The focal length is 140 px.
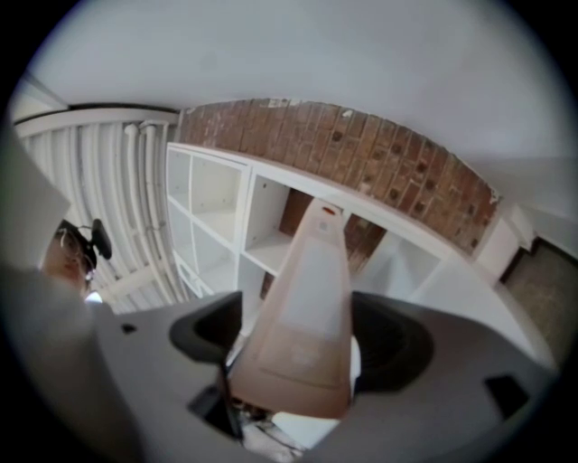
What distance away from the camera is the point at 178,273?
5.082 ft

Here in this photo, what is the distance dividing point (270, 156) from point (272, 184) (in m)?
0.301

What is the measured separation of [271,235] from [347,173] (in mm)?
394

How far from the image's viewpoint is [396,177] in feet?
1.358

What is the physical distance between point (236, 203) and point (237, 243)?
36.3 centimetres

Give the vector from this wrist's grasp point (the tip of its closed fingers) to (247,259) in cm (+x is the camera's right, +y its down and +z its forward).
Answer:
(-16.6, 6.8, 40.1)

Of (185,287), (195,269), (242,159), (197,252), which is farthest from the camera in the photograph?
(185,287)

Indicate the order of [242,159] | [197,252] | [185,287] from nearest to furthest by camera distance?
[242,159] < [197,252] < [185,287]

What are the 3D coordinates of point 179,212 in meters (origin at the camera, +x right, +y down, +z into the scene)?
(-0.703, -0.105, 0.708)

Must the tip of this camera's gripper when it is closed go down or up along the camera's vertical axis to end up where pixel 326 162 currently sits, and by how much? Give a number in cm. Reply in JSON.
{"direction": "up", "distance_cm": 32.2}

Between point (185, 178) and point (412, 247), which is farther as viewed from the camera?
point (185, 178)

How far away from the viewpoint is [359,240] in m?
0.550

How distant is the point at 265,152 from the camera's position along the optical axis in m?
0.611

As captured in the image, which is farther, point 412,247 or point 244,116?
point 244,116

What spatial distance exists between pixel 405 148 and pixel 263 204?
547mm

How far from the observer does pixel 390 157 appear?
0.402m

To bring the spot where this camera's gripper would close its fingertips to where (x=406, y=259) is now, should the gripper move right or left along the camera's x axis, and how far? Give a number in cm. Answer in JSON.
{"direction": "right", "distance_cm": 34.3}

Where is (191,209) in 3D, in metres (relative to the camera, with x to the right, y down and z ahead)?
(-0.430, -0.084, 0.509)

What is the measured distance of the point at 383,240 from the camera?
431mm

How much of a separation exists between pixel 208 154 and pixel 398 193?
68.6 cm

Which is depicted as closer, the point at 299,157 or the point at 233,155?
the point at 233,155

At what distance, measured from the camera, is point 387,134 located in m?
0.378

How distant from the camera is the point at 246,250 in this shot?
42.9 cm

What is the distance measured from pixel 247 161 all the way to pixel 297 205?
0.346 metres

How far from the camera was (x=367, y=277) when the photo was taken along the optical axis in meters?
0.491

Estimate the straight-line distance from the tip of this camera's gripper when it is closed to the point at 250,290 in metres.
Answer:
0.692

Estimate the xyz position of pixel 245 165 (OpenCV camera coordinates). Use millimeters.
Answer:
(-118, -162, 318)
